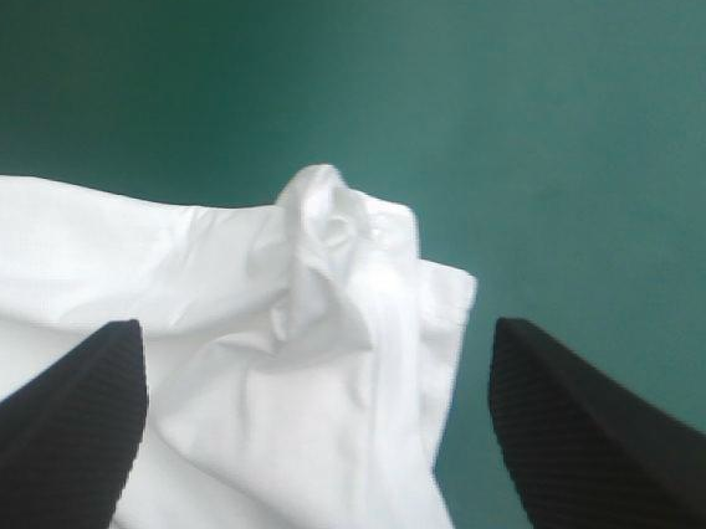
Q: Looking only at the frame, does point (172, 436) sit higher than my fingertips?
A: no
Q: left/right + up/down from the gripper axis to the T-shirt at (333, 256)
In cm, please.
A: right by 1.0 cm, then down by 5.0 cm
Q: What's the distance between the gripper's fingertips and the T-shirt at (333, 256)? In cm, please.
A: 15.9 cm
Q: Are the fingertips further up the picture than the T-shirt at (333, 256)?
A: no
